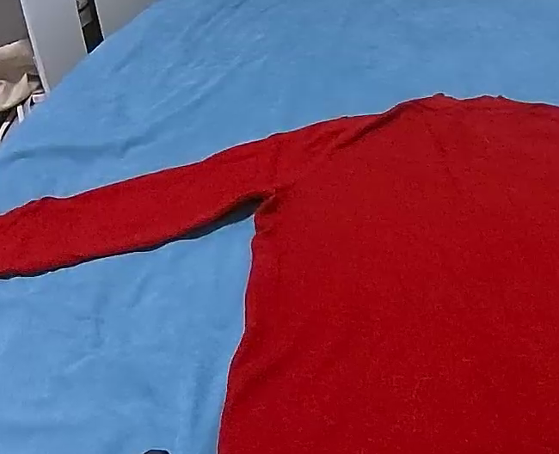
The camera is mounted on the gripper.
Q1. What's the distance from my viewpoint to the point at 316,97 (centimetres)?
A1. 79.7cm.

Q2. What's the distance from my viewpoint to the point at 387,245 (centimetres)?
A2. 52.2cm.

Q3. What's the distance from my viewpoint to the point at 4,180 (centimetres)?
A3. 72.9cm.

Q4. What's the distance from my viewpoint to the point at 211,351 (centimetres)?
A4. 45.7cm.

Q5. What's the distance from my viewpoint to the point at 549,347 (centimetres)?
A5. 40.9cm.

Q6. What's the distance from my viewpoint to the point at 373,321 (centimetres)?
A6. 45.6cm.

